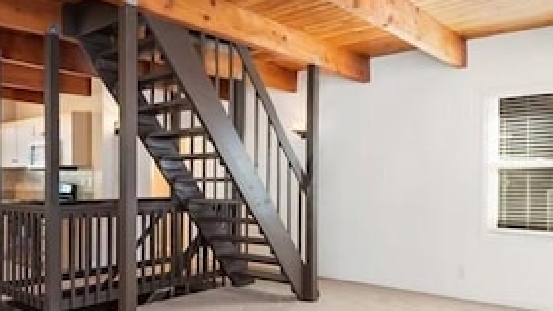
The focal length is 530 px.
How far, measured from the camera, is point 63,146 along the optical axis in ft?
23.6

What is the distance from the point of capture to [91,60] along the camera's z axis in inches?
177

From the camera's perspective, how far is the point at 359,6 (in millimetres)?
3844

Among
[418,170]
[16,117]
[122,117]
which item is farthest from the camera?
[16,117]

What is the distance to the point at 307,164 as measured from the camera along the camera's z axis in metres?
5.53

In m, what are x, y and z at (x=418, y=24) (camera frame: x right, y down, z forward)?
(1.18, -1.11, 4.82)

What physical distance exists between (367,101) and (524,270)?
2.47 m

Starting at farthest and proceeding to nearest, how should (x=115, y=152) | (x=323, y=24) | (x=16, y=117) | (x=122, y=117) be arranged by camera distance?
1. (x=16, y=117)
2. (x=115, y=152)
3. (x=323, y=24)
4. (x=122, y=117)

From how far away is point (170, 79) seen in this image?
4456 millimetres

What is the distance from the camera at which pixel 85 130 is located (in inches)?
281

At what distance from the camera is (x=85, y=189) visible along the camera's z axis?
753 cm

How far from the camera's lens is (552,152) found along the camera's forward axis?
212 inches

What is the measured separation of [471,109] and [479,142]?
356 millimetres

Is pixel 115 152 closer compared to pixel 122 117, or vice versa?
pixel 122 117

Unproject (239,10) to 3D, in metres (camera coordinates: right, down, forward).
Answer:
(-0.34, -1.20, 4.55)

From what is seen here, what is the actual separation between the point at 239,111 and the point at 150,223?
1.59 meters

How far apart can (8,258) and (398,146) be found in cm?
428

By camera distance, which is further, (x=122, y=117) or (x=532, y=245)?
(x=532, y=245)

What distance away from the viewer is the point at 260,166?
766 cm

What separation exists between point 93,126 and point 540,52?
535cm

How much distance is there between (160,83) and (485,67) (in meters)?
3.27

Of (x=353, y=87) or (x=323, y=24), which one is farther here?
(x=353, y=87)

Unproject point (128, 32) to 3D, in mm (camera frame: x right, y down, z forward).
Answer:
(-1015, -827, 3572)
